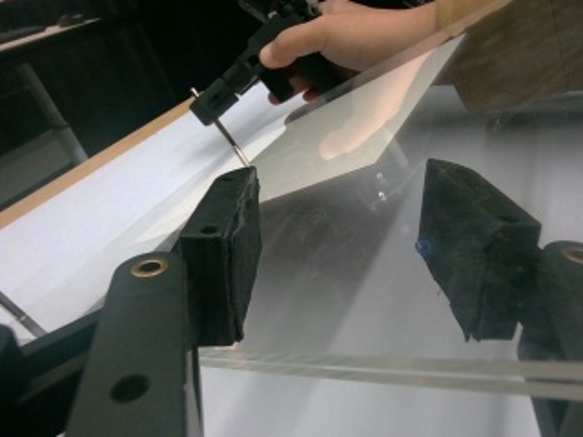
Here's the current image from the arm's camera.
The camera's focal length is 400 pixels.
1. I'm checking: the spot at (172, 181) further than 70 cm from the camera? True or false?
false
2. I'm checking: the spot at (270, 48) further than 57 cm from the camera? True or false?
false
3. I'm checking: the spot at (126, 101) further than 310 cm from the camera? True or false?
false
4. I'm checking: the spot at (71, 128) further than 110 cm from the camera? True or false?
true
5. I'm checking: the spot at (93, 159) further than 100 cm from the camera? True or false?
false
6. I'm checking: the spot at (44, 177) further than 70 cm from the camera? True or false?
true
